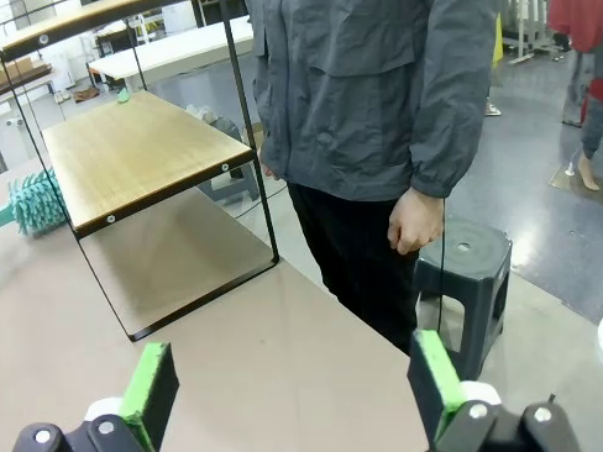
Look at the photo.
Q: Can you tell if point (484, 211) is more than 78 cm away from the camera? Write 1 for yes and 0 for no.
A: 1
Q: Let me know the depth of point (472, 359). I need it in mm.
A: 1188 mm
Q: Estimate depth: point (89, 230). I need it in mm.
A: 391 mm
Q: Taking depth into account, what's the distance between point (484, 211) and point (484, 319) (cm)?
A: 90.5 cm
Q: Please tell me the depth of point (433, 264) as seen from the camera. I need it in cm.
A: 114.4 cm
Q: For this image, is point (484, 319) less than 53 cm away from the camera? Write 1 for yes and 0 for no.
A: 0
